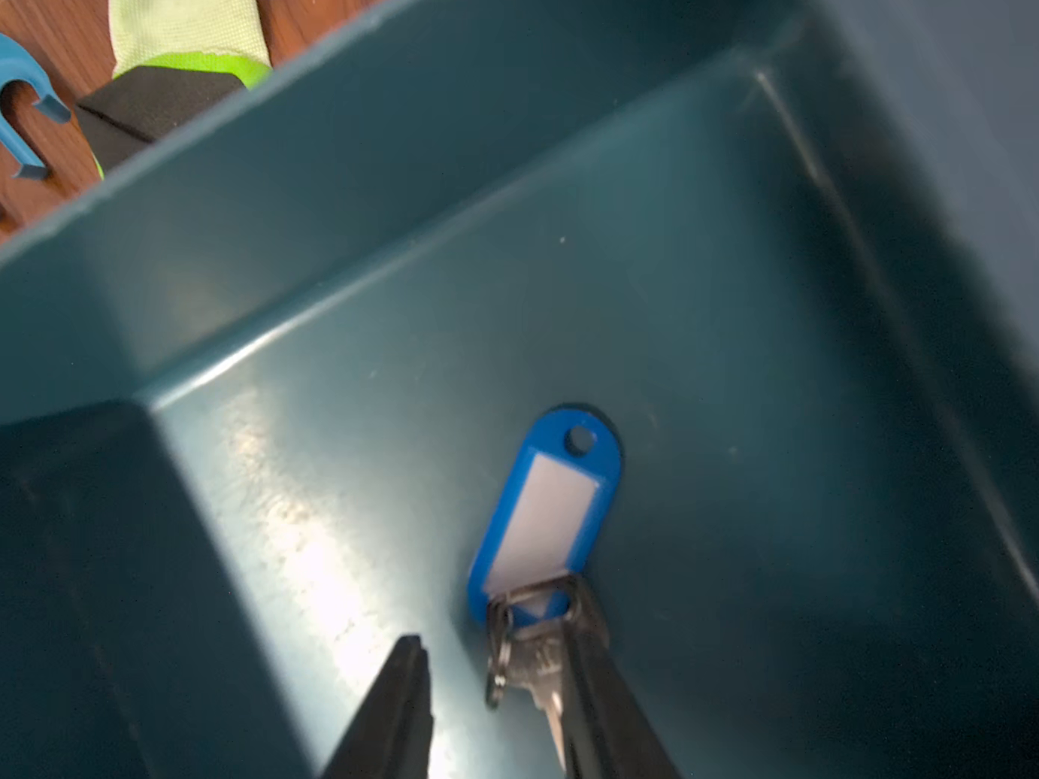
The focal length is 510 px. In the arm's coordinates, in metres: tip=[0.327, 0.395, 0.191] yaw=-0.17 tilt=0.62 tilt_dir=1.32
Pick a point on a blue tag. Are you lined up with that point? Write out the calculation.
Blue tag: pixel (547, 524)
Spot straight below the gripper: (466, 626)
Gap right in the image ≈ 0.017 m
Gap up in the image ≈ 0.023 m
Image right, in the arm's axes = (cos(yaw), sin(yaw)) = (cos(-0.17), sin(-0.17)) = (0.986, -0.169)
Image up, in the arm's axes = (-sin(yaw), cos(yaw)) = (0.169, 0.986)
Move = gap right × image right + gap up × image up = 0.017 × (0.986, -0.169) + 0.023 × (0.169, 0.986) = (0.021, 0.020) m
Target = tip + move = (0.327, 0.395) + (0.021, 0.020) = (0.348, 0.415) m
Distance to move = √(0.021² + 0.020²) = 0.029 m
Lined up (within 0.02 m)? 0.029 ≥ 0.02, so no
